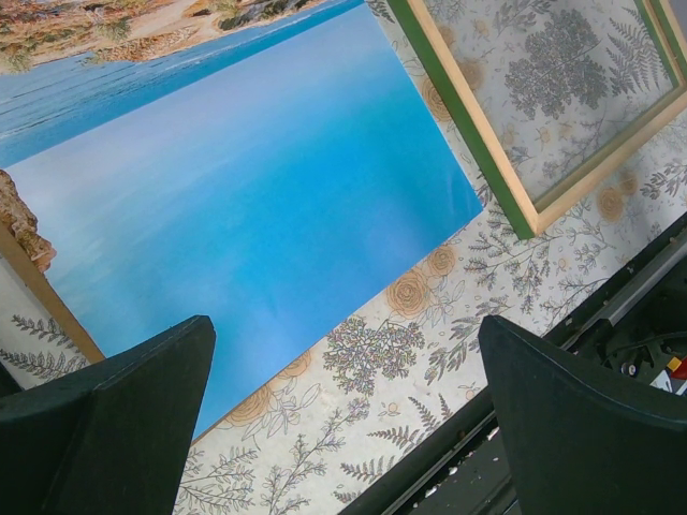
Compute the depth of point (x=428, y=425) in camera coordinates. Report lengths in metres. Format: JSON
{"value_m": 0.363}
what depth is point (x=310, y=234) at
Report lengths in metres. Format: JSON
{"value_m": 0.335}
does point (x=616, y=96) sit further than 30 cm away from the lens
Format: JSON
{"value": true}
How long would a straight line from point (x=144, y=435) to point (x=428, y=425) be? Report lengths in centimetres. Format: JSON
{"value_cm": 30.2}
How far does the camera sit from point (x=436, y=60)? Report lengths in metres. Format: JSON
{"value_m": 0.387}
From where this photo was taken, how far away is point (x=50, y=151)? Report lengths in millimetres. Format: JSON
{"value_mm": 277}
